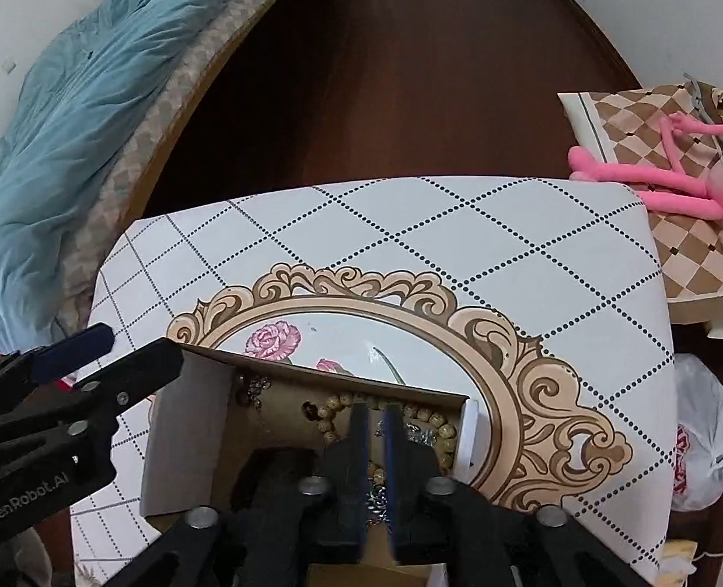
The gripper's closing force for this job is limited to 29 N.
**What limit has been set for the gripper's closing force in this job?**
The closing force is limited to 29 N.

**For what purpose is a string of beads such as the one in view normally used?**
It is normally worn as jewellery, such as a bracelet or necklace.

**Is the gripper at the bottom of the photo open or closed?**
Nearly closed, with a narrow gap.

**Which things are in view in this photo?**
In view are a table with a patterned cover, an open box holding beads and other small items, blue bedding, a pink object, a plastic bag and parts of a robotic gripper.

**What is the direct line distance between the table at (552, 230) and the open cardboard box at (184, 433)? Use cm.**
28.8 centimetres.

